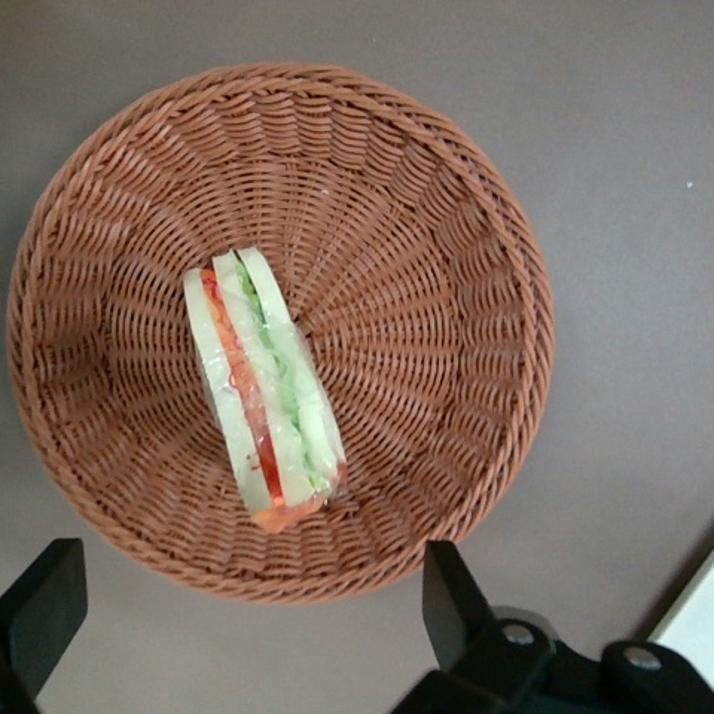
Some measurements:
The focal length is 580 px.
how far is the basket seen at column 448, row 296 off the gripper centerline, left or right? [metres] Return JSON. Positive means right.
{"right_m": 0.099}

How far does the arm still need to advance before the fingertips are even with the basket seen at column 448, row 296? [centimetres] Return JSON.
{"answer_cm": 18.6}

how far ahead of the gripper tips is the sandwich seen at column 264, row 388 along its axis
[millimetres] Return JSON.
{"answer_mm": 112}

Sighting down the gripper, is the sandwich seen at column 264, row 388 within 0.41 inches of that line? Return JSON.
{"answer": false}

